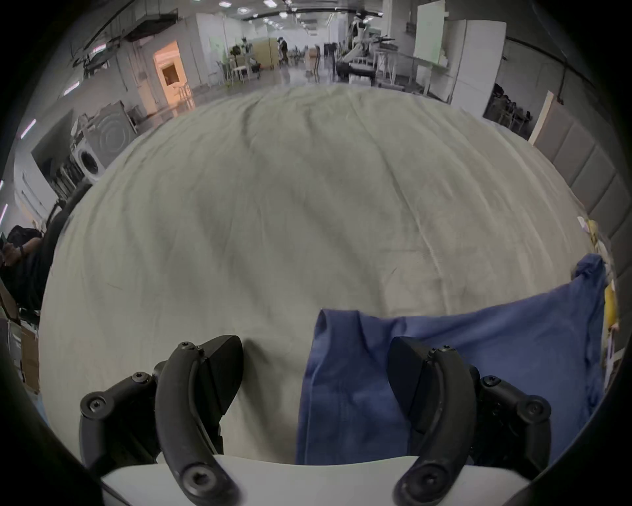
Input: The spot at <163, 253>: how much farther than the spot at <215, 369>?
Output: 61 millimetres.
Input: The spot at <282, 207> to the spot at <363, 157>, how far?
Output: 104 millimetres.
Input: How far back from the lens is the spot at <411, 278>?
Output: 108 millimetres.
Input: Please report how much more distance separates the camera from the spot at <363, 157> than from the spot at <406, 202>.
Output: 34 millimetres.
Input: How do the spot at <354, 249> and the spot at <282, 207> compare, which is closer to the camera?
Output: The spot at <354, 249>.
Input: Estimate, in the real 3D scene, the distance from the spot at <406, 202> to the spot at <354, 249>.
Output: 68 millimetres.
